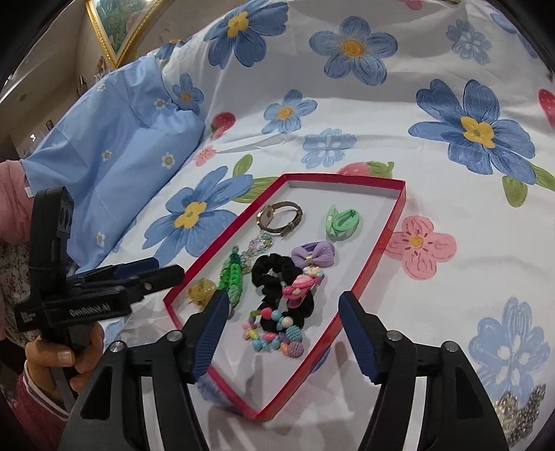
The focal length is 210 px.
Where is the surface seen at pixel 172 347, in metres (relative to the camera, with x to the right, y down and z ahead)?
(-0.043, 0.043, 0.068)

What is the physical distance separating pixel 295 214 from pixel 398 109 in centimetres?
31.2

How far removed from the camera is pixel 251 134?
0.50 meters

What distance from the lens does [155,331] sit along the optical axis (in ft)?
0.71

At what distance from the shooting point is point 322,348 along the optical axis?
15.1cm

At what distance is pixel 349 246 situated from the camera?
0.23 meters

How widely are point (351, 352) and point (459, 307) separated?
0.11 metres

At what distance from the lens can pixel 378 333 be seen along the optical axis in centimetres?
7.9

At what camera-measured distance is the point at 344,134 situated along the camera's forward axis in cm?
35.9

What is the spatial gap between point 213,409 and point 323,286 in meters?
0.16

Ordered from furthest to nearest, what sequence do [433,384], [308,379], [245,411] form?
1. [308,379]
2. [245,411]
3. [433,384]

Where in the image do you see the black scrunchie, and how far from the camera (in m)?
(274, 278), 0.220 m

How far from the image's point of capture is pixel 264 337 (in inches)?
7.15

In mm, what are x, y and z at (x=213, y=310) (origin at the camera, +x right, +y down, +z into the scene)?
(-34, 36, 99)

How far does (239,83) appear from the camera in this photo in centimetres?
46.0

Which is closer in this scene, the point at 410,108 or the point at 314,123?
the point at 410,108

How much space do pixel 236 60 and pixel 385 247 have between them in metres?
0.56

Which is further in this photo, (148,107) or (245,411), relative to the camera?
(148,107)
